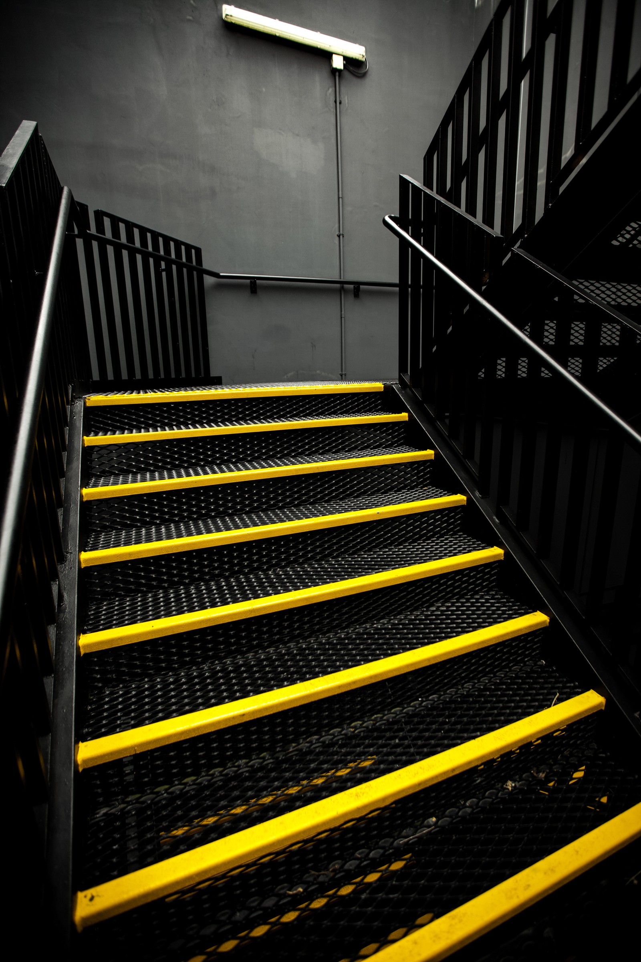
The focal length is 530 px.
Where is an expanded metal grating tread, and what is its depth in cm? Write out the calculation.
Position in the image: (324, 761)
Edge pixels: (85, 853), (555, 672)
Apparent size = √((555 - 85)² + (853 - 672)²) = 504 px
Actual size ≈ 109.1 cm
Distance from the camera = focal length · actual size / apparent size = 530 · 109.1 / 504 = 114.7 cm
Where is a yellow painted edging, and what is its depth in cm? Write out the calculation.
Position in the image: (315, 818)
Edge pixels: (73, 914), (603, 698)
Apparent size = √((603 - 73)² + (914 - 698)²) = 572 px
Actual size ≈ 112.0 cm
Distance from the camera = focal length · actual size / apparent size = 530 · 112.0 / 572 = 103.8 cm
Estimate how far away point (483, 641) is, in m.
1.357
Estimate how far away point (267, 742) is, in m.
1.173
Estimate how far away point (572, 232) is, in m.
1.613
